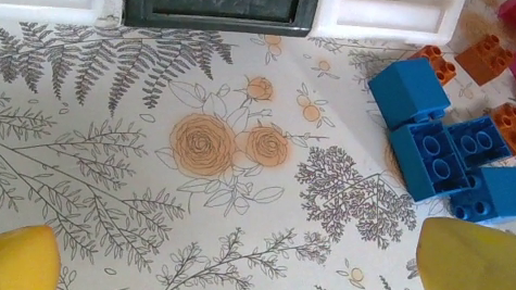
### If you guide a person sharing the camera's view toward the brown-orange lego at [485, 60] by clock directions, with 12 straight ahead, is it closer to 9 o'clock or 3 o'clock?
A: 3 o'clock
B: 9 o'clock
A: 3 o'clock

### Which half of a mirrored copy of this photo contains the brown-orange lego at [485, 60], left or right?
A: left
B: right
A: left

